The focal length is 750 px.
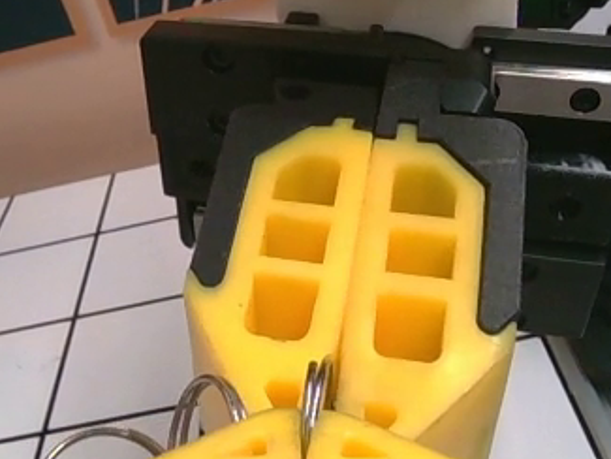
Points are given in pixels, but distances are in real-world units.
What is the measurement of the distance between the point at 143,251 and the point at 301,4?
1.462 feet

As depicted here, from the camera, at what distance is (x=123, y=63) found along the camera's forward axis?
708 mm

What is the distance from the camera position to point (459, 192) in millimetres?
121

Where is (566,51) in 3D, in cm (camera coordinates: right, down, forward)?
(5.3, -3.6, 14.9)

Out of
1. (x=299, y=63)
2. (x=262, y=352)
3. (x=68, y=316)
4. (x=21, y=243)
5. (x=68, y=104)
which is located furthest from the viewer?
(x=68, y=104)

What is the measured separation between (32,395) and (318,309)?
1.377 feet

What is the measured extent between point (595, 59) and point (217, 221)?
0.085m

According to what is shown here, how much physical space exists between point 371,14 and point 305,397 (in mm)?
92

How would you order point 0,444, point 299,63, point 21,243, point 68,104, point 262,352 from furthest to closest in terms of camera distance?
1. point 68,104
2. point 21,243
3. point 0,444
4. point 299,63
5. point 262,352

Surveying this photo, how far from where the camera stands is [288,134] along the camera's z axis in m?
0.130

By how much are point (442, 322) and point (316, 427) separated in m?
0.033

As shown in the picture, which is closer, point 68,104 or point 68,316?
point 68,316

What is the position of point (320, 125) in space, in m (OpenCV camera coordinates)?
(0.003, -0.019, 0.132)

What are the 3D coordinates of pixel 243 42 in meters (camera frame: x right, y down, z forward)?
(-0.012, -0.037, 0.144)

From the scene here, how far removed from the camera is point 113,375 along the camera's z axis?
0.479 meters

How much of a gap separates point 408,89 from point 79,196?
0.576m

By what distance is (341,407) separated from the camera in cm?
10.3

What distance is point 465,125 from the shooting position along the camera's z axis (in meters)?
0.128

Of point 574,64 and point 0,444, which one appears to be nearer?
point 574,64

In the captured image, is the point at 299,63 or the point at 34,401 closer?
the point at 299,63

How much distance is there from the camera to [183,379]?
0.463 meters

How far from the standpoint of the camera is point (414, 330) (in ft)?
0.372

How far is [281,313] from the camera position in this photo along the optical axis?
11.6cm
